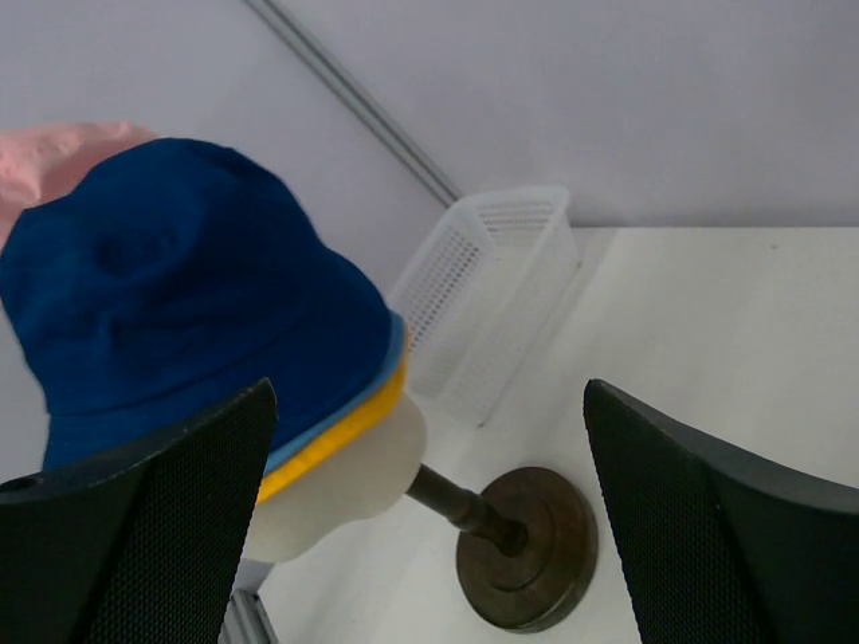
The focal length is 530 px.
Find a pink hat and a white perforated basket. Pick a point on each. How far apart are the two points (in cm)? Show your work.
Pink hat: at (46, 160), depth: about 39.3 cm
White perforated basket: at (475, 295), depth: about 84.2 cm
Difference across the image: about 36.8 cm
Depth difference = 84.2 - 39.3 = 44.9 cm
Straight-line distance = sqrt(difference across the image^2 + depth difference^2) = sqrt(36.8^2 + 44.9^2) = 58.1 cm
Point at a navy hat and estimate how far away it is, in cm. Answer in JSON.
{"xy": [177, 282], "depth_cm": 24.7}
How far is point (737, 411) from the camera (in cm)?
45.5
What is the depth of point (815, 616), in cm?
6.3
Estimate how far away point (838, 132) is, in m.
0.423
